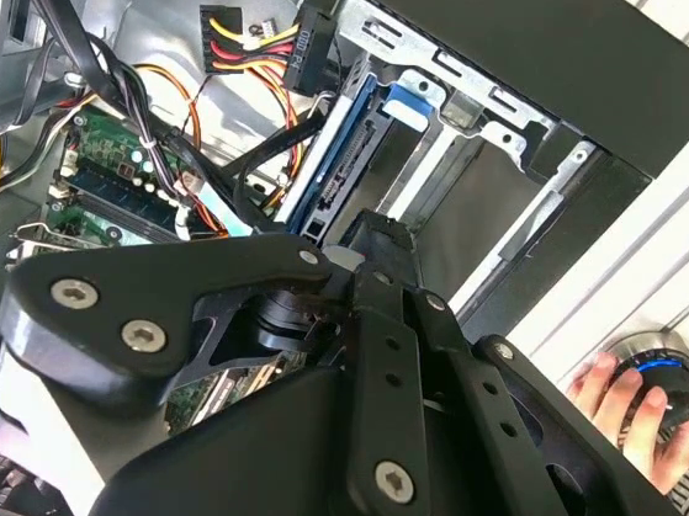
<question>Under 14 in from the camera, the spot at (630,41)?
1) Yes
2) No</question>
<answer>1</answer>
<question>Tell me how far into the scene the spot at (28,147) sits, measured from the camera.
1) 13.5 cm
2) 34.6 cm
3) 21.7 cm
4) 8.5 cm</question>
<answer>2</answer>
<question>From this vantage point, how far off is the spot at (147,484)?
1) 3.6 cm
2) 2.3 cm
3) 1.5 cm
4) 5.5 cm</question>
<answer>4</answer>
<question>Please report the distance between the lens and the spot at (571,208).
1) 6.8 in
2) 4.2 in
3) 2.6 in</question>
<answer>1</answer>
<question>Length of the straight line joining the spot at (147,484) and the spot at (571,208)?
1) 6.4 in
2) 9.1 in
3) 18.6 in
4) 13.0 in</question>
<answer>1</answer>
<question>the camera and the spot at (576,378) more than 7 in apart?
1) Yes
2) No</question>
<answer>1</answer>
